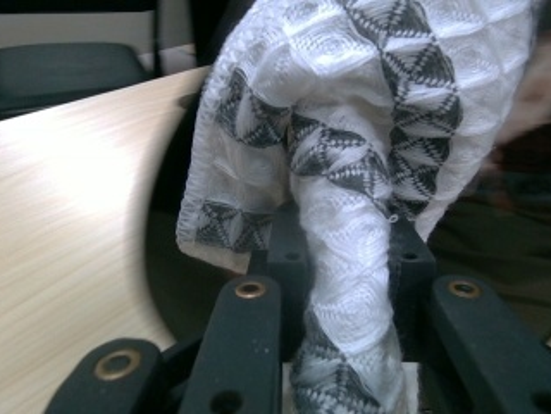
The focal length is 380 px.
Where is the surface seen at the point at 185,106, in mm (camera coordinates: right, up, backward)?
(-106, 119, -447)

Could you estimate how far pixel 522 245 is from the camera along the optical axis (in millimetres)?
298

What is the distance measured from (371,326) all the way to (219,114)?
0.206 ft

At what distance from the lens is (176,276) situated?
0.260 m

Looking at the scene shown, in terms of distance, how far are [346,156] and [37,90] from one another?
3.511 ft

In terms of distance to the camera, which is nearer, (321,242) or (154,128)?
(321,242)

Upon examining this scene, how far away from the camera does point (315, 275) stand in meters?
0.079

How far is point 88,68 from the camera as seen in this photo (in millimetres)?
1047

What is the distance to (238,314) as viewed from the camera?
64mm

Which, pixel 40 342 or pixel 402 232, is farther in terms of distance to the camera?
pixel 40 342

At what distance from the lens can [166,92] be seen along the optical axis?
46.8 centimetres

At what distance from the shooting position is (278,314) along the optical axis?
0.211ft

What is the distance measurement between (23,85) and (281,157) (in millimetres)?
1086

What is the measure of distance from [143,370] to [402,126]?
0.070m

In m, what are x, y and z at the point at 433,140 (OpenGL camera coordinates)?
(0.036, 0.015, -0.084)

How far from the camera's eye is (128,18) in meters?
1.301

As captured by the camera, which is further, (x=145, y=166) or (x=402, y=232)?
(x=145, y=166)

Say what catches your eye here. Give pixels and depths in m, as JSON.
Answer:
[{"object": "cloth", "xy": [346, 173], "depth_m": 0.079}]
